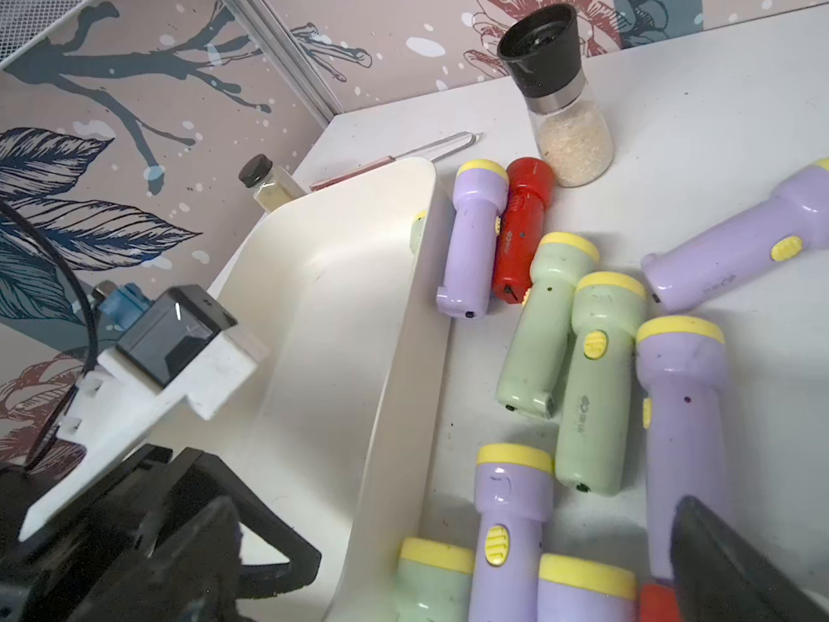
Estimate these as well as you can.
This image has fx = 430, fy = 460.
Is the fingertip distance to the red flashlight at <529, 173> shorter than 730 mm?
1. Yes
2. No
1
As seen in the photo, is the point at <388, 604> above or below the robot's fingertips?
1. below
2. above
1
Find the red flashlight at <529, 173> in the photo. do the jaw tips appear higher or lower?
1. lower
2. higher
1
